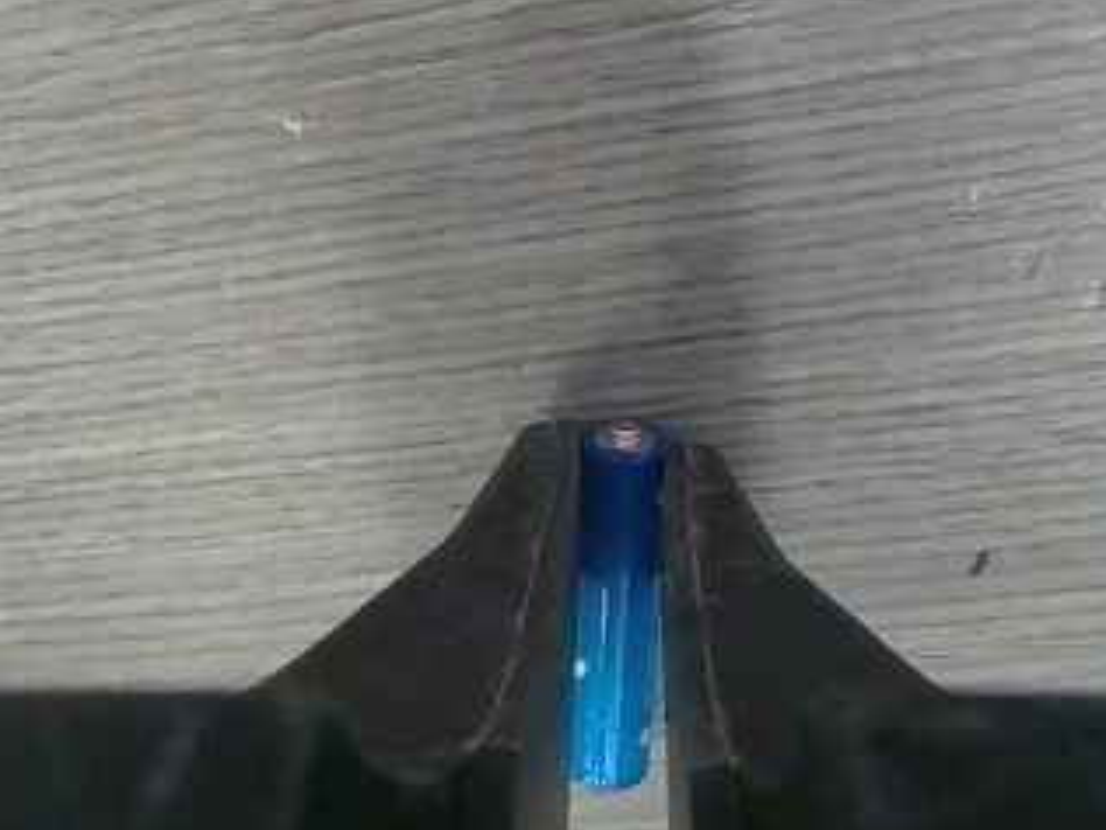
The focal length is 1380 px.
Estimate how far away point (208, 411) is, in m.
0.153
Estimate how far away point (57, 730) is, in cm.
3.4
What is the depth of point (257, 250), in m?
0.146
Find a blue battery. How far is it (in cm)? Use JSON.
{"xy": [621, 457], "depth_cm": 14.0}
